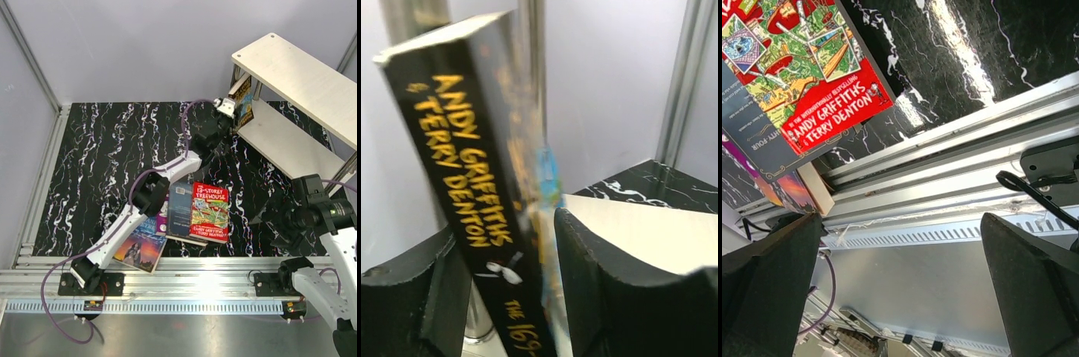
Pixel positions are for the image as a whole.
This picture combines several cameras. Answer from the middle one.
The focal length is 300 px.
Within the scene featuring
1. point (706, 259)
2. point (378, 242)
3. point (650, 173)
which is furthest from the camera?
point (650, 173)

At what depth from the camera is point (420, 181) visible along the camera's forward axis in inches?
12.21

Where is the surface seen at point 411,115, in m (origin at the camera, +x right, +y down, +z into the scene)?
(-0.030, -0.015, 0.069)

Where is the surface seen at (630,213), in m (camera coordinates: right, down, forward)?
(0.093, 0.037, 0.319)

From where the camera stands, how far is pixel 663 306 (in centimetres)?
4.8

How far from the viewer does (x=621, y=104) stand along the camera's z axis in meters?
0.455

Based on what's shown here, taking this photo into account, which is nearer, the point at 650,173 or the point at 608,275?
the point at 608,275

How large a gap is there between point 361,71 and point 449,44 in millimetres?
227

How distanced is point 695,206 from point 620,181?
11.5 centimetres

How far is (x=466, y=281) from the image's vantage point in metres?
0.116

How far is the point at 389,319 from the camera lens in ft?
0.169

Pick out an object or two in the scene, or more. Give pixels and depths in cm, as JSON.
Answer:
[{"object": "cream board", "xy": [662, 231], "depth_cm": 29.4}]

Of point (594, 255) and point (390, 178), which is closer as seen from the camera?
point (594, 255)

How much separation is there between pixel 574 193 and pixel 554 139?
4.00 inches

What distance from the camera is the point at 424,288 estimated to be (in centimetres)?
6.6

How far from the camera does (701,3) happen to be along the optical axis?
0.431 m

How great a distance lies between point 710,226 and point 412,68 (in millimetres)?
312

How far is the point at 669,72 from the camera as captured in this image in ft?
1.601
